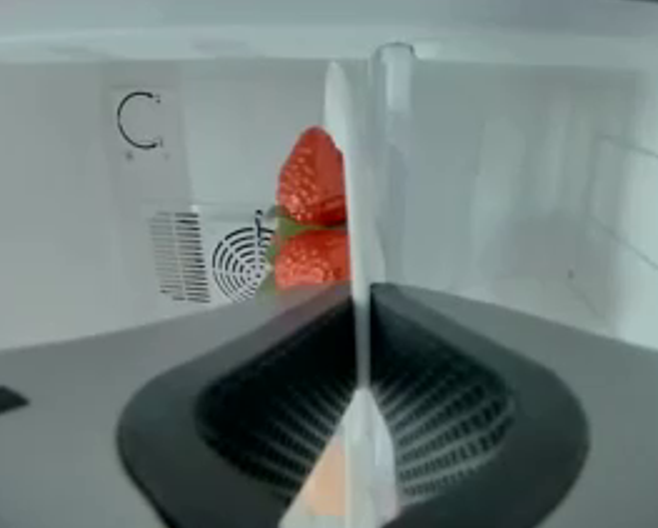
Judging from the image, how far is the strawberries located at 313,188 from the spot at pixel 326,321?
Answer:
roughly 59 millimetres
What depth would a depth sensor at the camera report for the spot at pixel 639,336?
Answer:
Its depth is about 213 millimetres.
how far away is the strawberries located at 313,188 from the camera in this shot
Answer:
141 millimetres, roughly.
